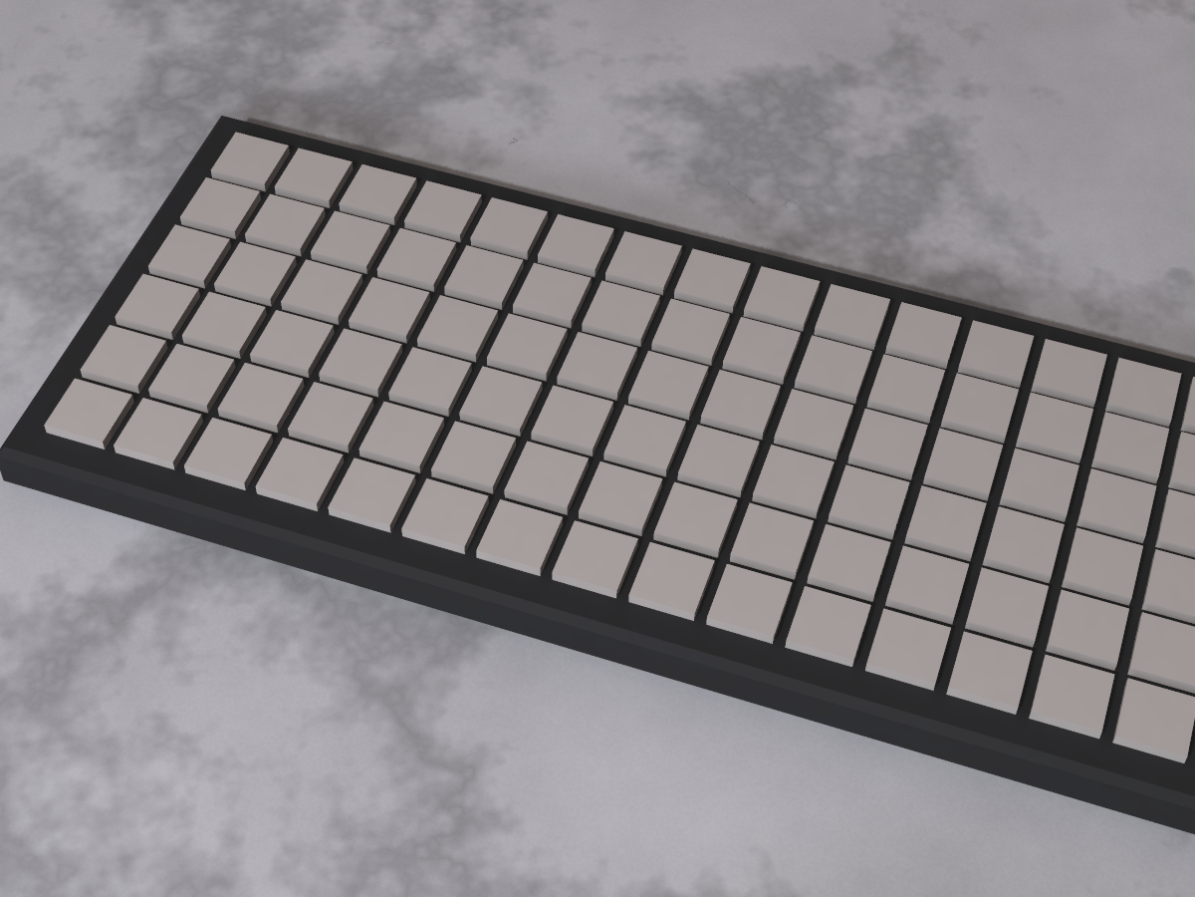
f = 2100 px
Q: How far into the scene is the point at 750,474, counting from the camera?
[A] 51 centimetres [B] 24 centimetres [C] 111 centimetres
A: [A]
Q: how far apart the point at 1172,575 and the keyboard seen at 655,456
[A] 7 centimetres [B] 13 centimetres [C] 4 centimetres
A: [B]
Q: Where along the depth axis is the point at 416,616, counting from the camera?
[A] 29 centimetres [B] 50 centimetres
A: [B]
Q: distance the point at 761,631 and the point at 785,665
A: 1 centimetre
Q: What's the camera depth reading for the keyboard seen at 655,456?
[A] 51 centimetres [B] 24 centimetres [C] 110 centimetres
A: [A]
